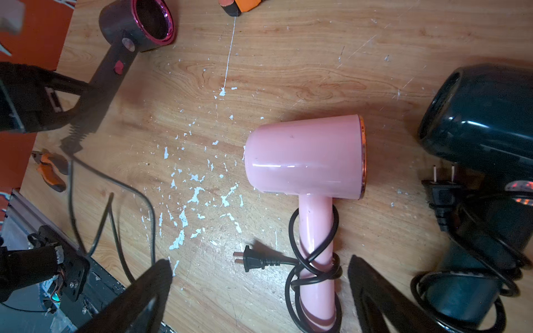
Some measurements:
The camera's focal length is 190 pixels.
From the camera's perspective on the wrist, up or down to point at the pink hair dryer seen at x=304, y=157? up
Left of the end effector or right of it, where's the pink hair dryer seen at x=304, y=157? right
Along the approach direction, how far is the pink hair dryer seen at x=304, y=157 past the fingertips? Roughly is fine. 9 centimetres
